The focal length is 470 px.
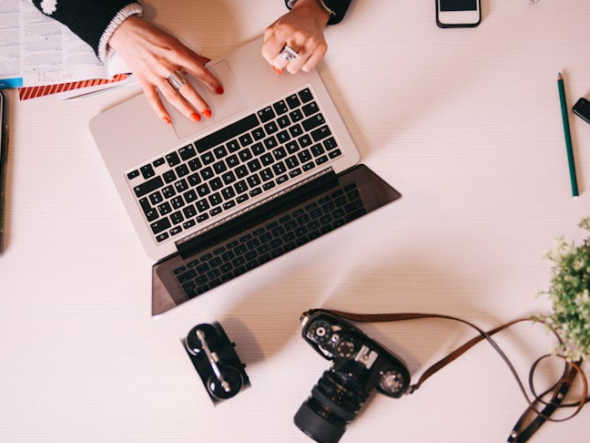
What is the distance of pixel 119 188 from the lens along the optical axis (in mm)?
743

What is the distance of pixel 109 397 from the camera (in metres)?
0.77

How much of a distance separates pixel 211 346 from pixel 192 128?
0.35 meters

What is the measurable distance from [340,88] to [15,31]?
1.85 ft

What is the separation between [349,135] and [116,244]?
426mm

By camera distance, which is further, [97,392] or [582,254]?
[97,392]

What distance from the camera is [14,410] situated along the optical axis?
77 cm

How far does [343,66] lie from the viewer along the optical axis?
0.79 metres

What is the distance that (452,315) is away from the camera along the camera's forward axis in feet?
2.54

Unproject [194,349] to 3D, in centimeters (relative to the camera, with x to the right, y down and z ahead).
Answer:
(-15, 19, 71)

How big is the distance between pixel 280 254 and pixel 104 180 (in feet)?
1.07

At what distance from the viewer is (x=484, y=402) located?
2.51 feet

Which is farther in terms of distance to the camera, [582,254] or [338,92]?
[338,92]

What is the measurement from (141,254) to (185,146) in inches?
7.7

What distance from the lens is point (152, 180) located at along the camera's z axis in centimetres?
74

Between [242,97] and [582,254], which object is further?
[242,97]

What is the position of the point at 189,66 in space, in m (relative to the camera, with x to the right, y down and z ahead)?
(-0.17, -0.25, 0.75)

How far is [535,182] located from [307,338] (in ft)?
1.47

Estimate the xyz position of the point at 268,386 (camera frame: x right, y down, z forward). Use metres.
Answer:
(-0.04, 0.27, 0.77)

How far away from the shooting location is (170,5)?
801mm

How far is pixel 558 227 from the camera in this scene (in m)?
0.77
